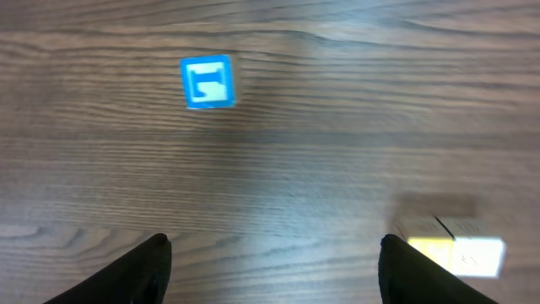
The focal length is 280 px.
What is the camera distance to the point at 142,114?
206 mm

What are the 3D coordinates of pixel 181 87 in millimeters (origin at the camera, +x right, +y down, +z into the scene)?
(-64, -47, 197)

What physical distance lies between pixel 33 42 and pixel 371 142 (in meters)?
0.255

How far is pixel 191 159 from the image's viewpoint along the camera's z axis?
0.701 ft

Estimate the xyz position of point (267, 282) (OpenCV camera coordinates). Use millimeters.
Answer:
(-3, 116, 245)

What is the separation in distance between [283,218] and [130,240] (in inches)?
5.52

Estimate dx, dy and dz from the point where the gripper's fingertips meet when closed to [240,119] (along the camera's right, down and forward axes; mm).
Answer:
(-22, -58, 106)

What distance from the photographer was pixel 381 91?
0.612 feet

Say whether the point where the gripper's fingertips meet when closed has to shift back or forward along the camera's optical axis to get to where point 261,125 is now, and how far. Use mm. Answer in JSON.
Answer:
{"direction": "forward", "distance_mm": 106}

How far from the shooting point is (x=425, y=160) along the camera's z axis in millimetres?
199

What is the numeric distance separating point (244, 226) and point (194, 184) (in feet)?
0.177

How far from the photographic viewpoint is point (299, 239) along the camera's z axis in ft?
0.749

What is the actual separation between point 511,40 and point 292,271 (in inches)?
9.05

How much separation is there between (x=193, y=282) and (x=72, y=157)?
151 mm

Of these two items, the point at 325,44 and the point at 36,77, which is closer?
the point at 325,44

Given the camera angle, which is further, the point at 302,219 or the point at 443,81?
the point at 302,219

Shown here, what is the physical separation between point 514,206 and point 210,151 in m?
0.233

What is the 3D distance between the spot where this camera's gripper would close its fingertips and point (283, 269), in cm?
16.0

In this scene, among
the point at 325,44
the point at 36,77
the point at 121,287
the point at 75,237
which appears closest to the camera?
the point at 121,287

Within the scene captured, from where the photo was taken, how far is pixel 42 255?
0.258 metres

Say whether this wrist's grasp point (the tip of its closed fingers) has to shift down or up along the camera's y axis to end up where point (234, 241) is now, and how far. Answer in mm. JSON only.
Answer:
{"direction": "down", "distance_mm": 42}

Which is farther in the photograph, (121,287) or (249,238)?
(249,238)

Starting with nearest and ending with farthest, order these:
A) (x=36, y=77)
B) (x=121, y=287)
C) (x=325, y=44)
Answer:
(x=121, y=287)
(x=325, y=44)
(x=36, y=77)

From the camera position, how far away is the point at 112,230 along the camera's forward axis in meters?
0.242

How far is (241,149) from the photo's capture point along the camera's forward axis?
0.208 meters

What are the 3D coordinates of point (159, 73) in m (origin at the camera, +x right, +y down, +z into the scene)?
(-0.080, -0.056, 0.195)

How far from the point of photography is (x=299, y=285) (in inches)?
9.58
